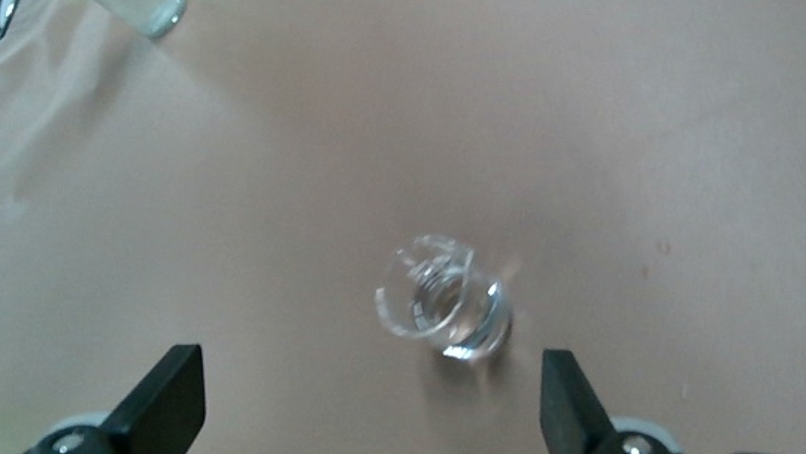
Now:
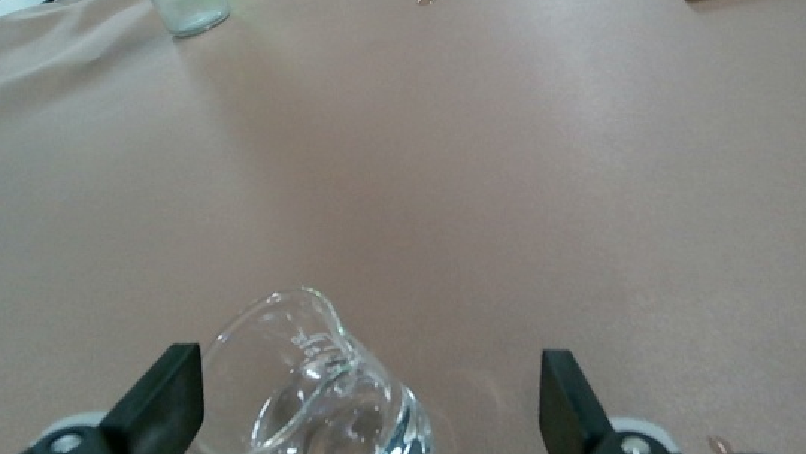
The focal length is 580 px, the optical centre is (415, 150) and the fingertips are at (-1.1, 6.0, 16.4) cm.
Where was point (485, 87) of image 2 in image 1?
[447, 17]
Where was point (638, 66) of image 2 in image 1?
out of view
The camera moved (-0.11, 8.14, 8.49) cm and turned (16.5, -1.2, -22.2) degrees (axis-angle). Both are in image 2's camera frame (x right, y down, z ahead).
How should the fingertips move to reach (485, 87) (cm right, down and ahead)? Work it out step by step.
Same point in image 1: (447, 17)
Lens distortion: small
Without the rotation = (447, 17) rotated by (-16.5, 1.2, 22.2) degrees = (473, 206)
Disparity in y = 206 - 87 = 119 px
Pixels from centre = 206 - 150 = 56 px
Depth = (focal length * move down - pixels from centre * move ahead) / disparity = (580 * 8.14 - 56 * 8.49) / 119 = (4721.2 - 475.44) / 119 = 4245.76 / 119 = 35.7 cm
Right of the camera = (x - centre x) * depth / focal length = (485 - 415) * 35.7 / 580 = 4.3 cm
Down from the camera = (y - centre y) * depth / focal length = (87 - 150) * 35.7 / 580 = -3.9 cm
From the fingertips = (right, down, depth) - fingertips = (4.3, -3.9, 35.7) - (-1.1, 6.0, 16.4) = (5.4, -9.9, 19.3) cm
Between the fingers? no
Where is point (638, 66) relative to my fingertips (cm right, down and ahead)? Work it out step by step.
Same point in image 1: out of view, so can't triangulate
Estimated depth: about 32.9 cm
Right of the camera = (x - centre x) * depth / focal length = (638 - 415) * 32.9 / 580 = 12.6 cm
Down from the camera = (y - centre y) * depth / focal length = (66 - 150) * 32.9 / 580 = -4.8 cm
From the fingertips = (right, down, depth) - fingertips = (12.6, -4.8, 32.9) - (-1.1, 6.0, 16.4) = (13.7, -10.8, 16.5) cm
Between the fingers? no
